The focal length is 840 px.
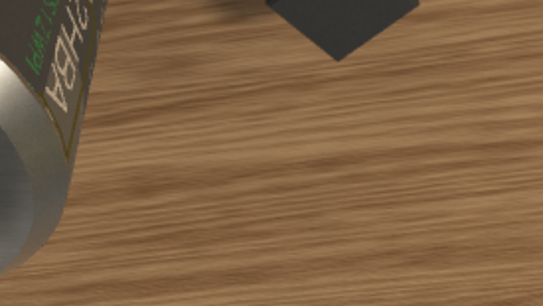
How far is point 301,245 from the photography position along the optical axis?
0.315 m

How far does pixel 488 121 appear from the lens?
10.44 inches

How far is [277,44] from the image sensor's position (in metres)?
0.241

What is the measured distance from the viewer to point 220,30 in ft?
0.778

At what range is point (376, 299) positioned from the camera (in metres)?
0.343
